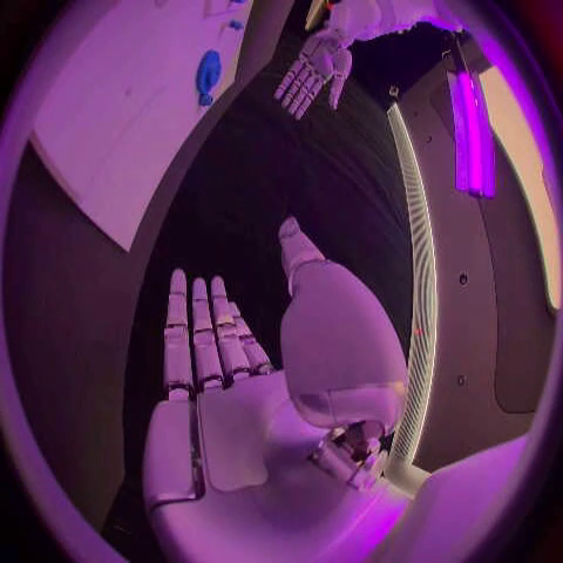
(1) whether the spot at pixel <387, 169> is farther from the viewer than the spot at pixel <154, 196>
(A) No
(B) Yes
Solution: (B)
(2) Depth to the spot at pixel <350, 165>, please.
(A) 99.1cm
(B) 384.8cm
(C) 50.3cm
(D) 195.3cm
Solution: (A)
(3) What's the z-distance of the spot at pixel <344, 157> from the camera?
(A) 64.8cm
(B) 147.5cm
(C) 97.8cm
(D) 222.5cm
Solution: (C)
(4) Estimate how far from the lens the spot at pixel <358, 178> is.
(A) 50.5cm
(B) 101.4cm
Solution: (B)
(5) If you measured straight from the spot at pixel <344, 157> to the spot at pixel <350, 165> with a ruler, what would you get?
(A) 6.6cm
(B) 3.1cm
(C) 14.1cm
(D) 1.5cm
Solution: (A)
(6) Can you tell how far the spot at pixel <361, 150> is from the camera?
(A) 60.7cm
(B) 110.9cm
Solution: (B)
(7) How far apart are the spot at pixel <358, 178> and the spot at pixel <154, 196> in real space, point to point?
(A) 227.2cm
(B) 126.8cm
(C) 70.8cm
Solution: (B)
